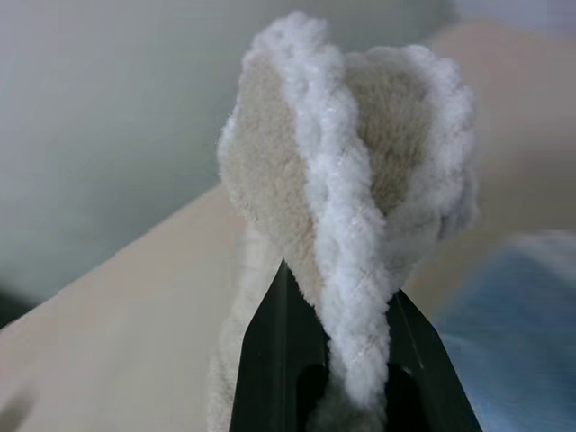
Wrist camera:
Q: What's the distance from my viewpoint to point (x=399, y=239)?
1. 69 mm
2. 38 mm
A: 1
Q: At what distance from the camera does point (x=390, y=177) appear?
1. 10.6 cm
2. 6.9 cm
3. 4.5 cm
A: 2
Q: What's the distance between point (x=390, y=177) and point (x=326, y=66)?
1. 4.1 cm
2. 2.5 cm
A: 2
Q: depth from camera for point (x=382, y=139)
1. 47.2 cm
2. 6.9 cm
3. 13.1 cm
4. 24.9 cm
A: 2
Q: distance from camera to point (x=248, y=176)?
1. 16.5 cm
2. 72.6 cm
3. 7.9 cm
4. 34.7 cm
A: 3
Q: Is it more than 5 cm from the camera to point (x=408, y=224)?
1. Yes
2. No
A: 1
